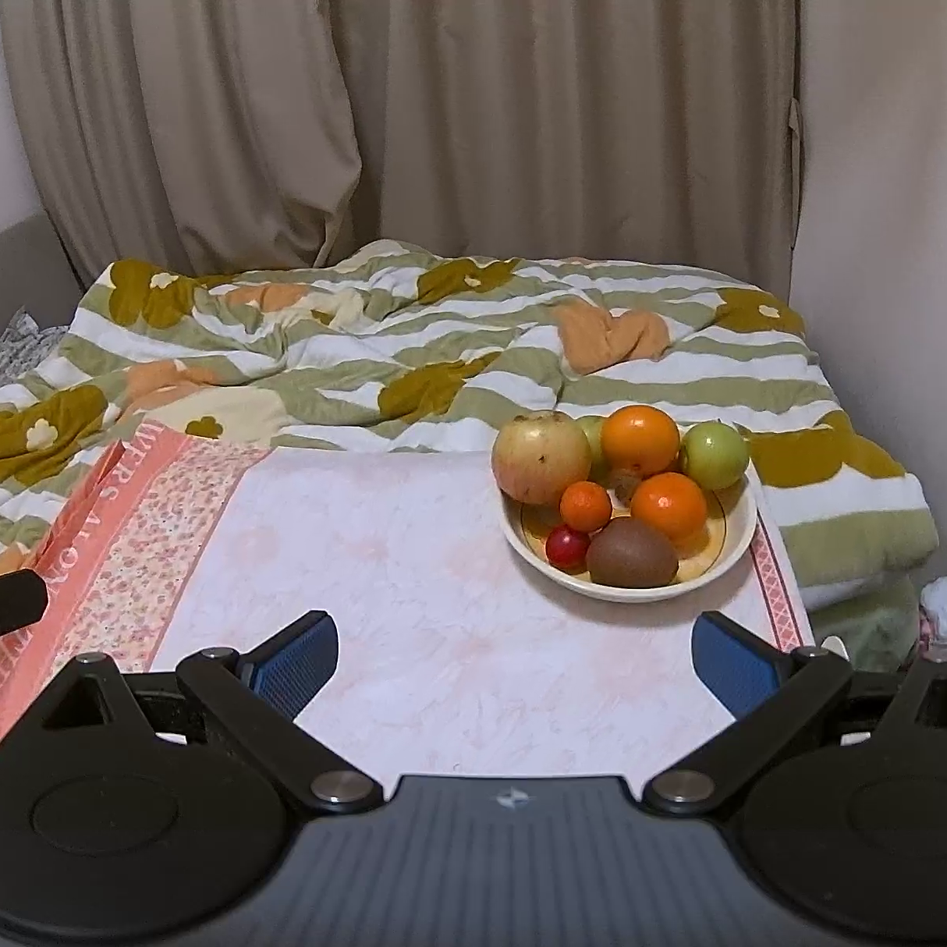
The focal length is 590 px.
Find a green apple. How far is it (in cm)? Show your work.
Location: (715, 455)
Edges: (714, 421), (714, 491)
Size in the image = 491 - 421 = 70 px
Real size ≈ 5.3 cm
Distance from the camera = focal length * real size / size in the image = 590 * 5.3 / 70 = 44.7 cm
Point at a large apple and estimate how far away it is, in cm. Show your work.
Location: (540, 459)
Edges: (492, 457), (592, 463)
Size in the image = sqrt((592 - 492)^2 + (463 - 457)^2) = 100 px
Real size ≈ 7.2 cm
Distance from the camera = focal length * real size / size in the image = 590 * 7.2 / 100 = 42.5 cm
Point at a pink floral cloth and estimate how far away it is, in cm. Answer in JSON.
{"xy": [386, 578], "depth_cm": 42.3}
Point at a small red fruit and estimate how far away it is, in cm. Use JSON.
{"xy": [567, 544], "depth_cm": 40.3}
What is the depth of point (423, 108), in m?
1.213
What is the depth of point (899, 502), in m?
0.569
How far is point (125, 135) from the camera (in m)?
1.132
